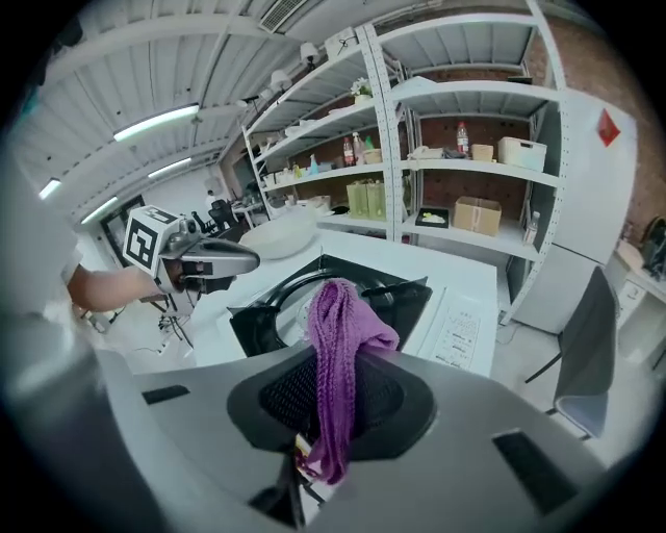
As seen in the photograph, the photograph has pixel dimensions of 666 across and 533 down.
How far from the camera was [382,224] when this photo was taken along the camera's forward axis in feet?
3.769

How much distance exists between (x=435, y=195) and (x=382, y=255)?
1341mm

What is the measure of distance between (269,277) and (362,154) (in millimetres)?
1156

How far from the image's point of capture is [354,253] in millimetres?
478

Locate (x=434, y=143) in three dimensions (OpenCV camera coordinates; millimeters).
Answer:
(880, -1076, 1023)

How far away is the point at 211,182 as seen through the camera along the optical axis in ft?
14.594

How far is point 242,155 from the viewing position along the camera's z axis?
228.4 cm

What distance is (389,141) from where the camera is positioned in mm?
788

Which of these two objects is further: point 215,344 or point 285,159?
point 285,159

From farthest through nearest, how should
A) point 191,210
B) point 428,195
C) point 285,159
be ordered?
point 191,210 → point 285,159 → point 428,195

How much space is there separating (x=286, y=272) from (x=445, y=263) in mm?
441

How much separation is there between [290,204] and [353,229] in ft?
2.989

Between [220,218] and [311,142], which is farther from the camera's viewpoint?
[220,218]

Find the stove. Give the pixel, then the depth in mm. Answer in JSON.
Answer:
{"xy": [272, 319], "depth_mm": 202}

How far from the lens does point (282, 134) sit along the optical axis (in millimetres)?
1968

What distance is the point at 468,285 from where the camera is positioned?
28.0 centimetres

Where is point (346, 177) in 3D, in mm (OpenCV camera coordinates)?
(158, -1120, 1825)

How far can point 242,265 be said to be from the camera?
20.2 cm

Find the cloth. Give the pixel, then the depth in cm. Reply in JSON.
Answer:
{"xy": [339, 323], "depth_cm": 9.5}
